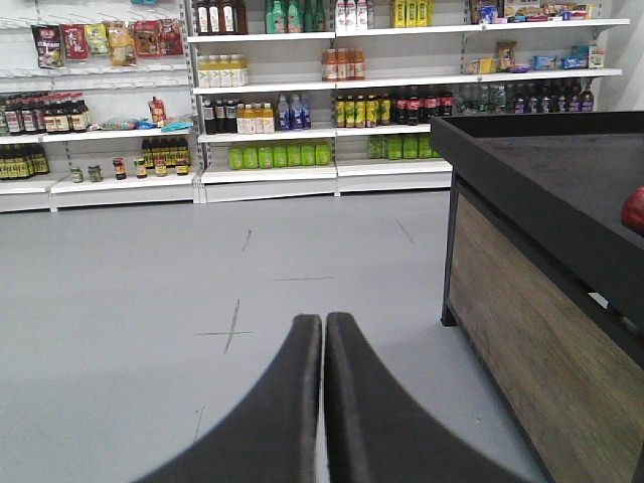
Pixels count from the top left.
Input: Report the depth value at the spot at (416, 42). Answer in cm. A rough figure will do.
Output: 320 cm
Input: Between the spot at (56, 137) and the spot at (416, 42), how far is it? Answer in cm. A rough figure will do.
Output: 228 cm
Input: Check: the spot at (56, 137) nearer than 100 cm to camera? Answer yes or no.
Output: no
